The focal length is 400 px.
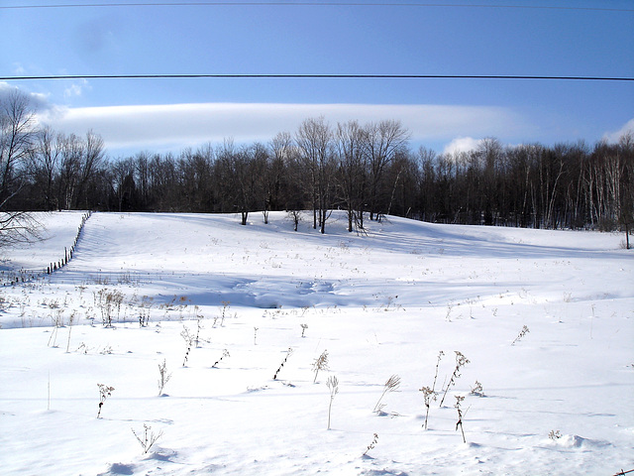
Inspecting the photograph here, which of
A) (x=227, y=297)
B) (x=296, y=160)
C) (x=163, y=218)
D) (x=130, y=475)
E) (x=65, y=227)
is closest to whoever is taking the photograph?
(x=130, y=475)

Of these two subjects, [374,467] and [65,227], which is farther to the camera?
[65,227]

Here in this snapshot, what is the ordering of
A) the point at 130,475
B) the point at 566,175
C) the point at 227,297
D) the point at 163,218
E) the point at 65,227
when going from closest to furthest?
the point at 130,475 → the point at 227,297 → the point at 65,227 → the point at 163,218 → the point at 566,175

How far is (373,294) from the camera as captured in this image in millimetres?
17172

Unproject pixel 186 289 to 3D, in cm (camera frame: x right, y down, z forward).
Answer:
(-550, 215, 1692)

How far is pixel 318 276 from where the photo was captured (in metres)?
21.5

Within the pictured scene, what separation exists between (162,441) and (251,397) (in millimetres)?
1349

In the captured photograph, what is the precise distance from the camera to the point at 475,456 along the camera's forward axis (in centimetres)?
306

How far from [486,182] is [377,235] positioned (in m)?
40.7

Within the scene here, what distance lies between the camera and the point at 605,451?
3141 millimetres

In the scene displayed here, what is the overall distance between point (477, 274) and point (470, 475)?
65.6 ft

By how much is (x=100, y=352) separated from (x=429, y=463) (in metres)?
5.60

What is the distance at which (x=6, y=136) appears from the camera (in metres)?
28.8

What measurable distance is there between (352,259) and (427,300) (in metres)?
14.0

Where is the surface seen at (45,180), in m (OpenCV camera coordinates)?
(-42.32, -8.87, 62.41)

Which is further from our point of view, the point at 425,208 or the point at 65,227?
the point at 425,208

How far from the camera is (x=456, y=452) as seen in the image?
3.13 meters

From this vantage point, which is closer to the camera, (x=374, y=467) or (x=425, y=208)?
(x=374, y=467)

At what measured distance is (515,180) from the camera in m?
73.1

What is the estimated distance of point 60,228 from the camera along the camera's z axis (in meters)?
36.2

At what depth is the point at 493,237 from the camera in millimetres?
48031

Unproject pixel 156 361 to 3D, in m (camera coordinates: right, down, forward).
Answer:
(-2.46, 1.88, 6.12)

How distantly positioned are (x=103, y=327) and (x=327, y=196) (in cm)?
3706
